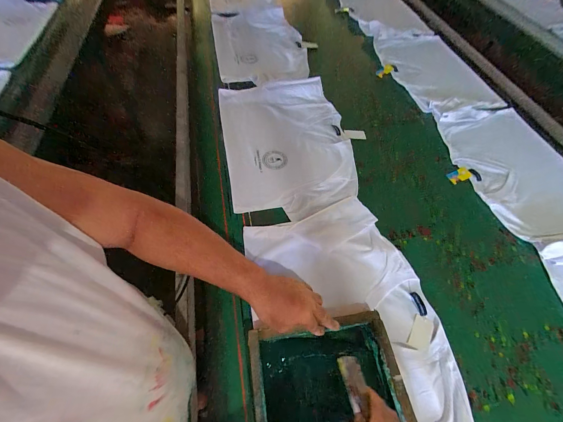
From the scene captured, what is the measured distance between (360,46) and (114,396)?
1.303 meters

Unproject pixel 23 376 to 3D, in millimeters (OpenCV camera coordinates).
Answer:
(-190, 122, 185)

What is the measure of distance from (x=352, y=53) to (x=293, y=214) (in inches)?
32.64

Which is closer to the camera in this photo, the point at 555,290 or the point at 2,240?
the point at 2,240

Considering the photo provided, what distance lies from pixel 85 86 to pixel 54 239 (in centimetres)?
144.0

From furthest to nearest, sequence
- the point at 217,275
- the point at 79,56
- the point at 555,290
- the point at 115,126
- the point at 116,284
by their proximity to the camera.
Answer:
the point at 115,126 → the point at 79,56 → the point at 555,290 → the point at 217,275 → the point at 116,284

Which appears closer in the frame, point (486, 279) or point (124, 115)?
point (486, 279)

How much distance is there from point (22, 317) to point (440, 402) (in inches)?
24.02

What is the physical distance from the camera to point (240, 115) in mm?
873

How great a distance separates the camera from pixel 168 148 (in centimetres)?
155.5

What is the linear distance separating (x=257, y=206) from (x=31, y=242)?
0.469 m

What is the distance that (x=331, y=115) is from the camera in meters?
0.861

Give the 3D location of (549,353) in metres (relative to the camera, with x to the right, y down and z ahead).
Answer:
(0.549, 0.291, 0.514)

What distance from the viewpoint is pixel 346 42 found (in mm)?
1068

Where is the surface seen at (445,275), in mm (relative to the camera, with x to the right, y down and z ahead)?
(385, 151, 590)

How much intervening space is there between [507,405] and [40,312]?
721mm

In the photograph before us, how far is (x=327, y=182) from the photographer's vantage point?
70.6cm

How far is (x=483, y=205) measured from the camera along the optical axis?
69.6 cm

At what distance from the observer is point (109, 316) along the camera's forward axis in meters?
0.277

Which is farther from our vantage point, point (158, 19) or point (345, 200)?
point (158, 19)

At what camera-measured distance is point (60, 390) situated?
0.206 metres

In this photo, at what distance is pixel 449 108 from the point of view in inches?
34.93

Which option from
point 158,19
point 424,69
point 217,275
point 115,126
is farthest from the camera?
point 158,19
